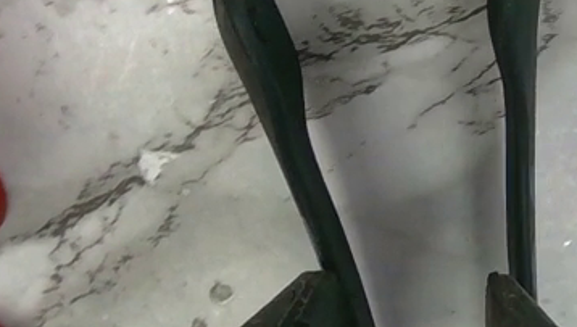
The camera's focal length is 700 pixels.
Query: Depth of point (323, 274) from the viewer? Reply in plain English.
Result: From where the picture was taken, point (323, 274) is about 14.5 cm away.
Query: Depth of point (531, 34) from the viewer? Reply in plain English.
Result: From where the picture was taken, point (531, 34) is about 16.0 cm away.
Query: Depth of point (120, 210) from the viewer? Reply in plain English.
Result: From where the picture was taken, point (120, 210) is about 18.9 cm away.
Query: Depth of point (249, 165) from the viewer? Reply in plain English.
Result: From where the picture was taken, point (249, 165) is about 18.1 cm away.
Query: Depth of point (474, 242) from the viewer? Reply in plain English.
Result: From where the picture was taken, point (474, 242) is about 17.7 cm away.
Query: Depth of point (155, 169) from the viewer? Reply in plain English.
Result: From where the picture was taken, point (155, 169) is about 18.5 cm away.
